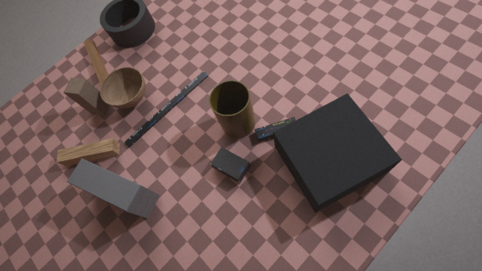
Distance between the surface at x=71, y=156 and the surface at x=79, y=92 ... 114 mm
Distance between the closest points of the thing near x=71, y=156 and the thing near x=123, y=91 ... 56 mm
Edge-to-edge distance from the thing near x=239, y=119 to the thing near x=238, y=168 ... 27 mm
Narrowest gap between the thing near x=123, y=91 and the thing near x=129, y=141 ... 36 mm
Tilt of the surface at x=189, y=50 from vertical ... 90 degrees
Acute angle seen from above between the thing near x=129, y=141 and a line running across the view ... 45 degrees
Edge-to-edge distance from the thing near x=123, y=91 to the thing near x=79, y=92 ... 5 mm
